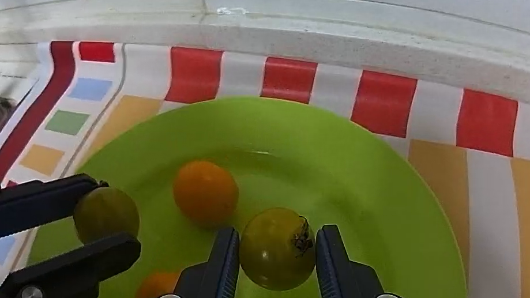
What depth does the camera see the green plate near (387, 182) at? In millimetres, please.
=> Maybe 172 mm.
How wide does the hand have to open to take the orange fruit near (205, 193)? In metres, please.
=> About 0.034 m across.
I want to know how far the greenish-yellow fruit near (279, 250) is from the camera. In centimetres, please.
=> About 11.1 cm.
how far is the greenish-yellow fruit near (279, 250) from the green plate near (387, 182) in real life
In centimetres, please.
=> They're about 8.3 cm apart.
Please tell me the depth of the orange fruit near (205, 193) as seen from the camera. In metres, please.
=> 0.164 m.
